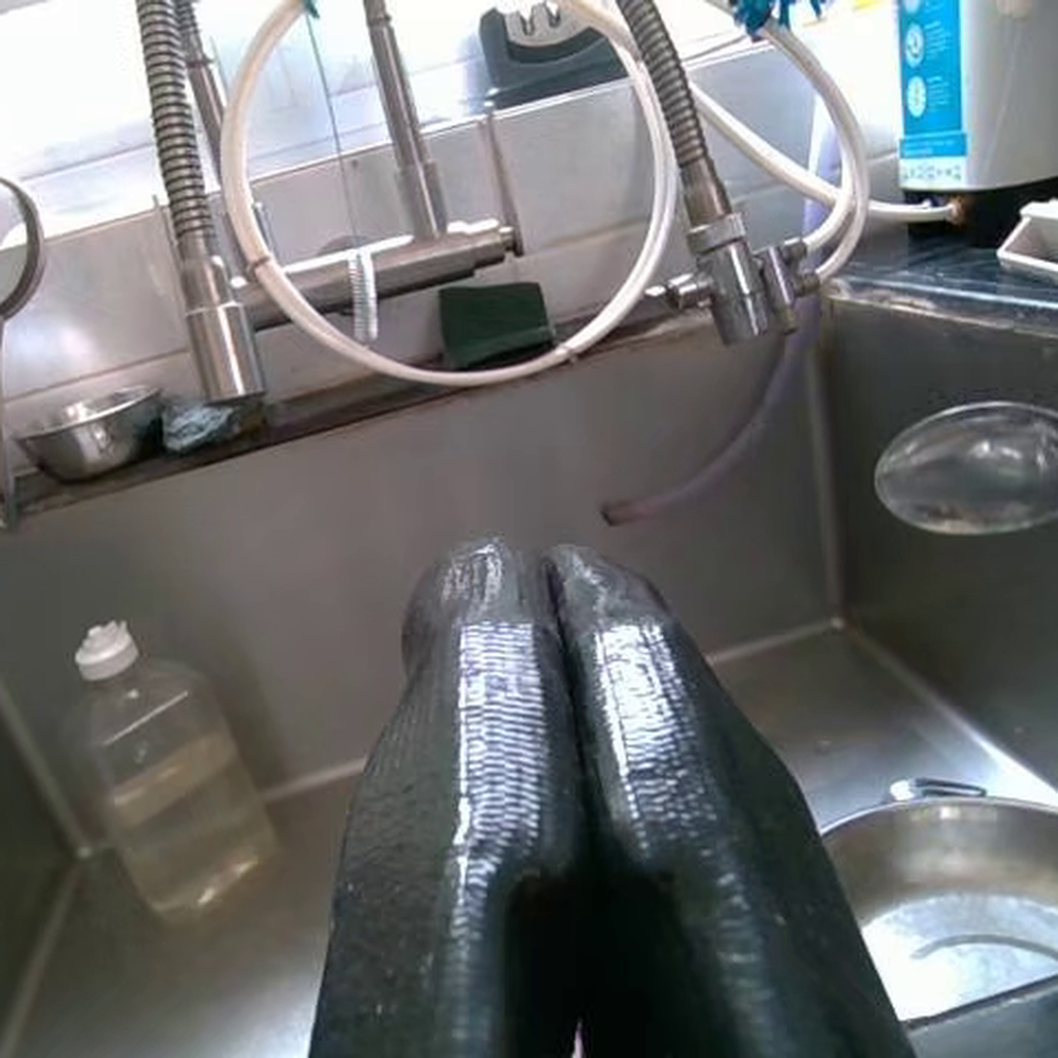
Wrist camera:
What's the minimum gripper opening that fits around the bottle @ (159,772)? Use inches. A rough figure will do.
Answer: 3 in
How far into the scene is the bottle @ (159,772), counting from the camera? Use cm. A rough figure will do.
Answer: 47 cm
